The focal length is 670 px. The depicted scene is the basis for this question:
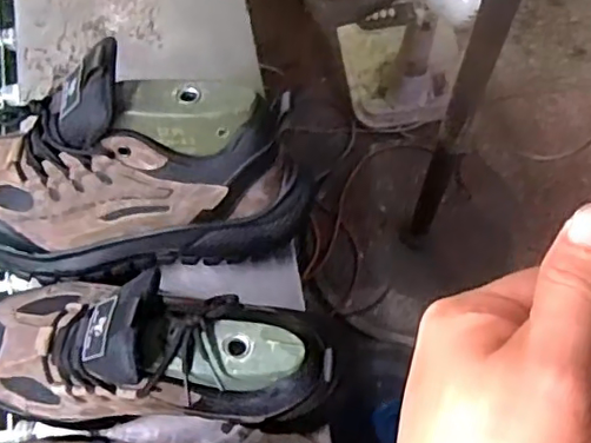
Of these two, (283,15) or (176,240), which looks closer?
(176,240)

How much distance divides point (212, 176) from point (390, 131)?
997 mm

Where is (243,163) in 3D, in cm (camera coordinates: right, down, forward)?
(-4.0, -4.4, 50.9)

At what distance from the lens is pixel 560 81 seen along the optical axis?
4.927 ft

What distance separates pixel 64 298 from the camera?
0.53 meters

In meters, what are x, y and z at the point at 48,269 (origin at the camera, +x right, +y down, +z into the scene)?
(-0.203, 0.039, 0.554)

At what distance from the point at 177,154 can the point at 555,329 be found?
360 millimetres

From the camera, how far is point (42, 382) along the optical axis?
0.49 metres

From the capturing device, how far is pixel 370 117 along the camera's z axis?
4.686ft

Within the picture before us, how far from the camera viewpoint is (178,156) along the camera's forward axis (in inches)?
19.86

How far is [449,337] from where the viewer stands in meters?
0.21

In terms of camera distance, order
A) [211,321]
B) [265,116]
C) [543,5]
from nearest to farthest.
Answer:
[211,321], [265,116], [543,5]

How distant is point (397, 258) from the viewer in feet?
4.43

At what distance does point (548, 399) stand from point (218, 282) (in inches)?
17.36

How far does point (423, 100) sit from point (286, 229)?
0.94 m

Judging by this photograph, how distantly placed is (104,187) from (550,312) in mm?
393

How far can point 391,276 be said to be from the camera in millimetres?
1340

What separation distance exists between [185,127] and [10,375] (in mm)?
224

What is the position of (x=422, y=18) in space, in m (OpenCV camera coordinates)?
(0.231, -0.370, 1.224)

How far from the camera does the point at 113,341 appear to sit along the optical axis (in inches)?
16.69

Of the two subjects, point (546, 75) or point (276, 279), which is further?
point (546, 75)

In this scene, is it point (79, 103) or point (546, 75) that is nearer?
point (79, 103)

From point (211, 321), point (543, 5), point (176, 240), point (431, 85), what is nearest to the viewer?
point (211, 321)
